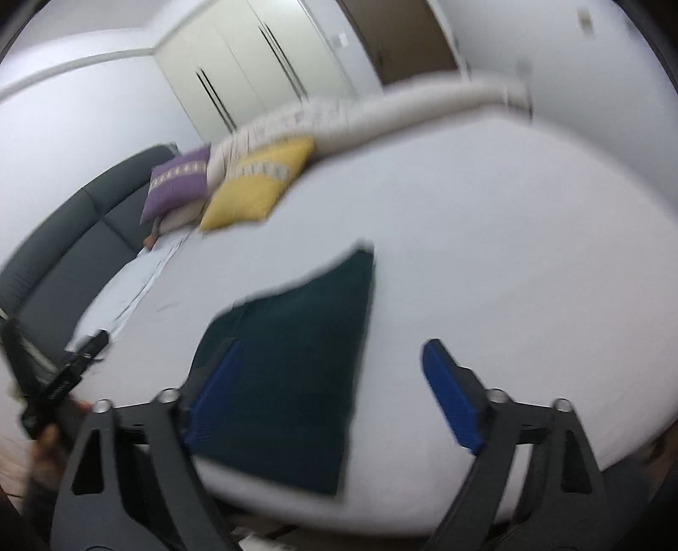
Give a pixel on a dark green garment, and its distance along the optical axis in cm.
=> 293,352, 30.1 centimeters
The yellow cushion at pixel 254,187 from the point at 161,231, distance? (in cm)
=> 78.6
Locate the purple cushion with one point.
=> 178,182
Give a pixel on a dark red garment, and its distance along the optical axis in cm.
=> Not in this picture.
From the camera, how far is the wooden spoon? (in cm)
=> Not found.
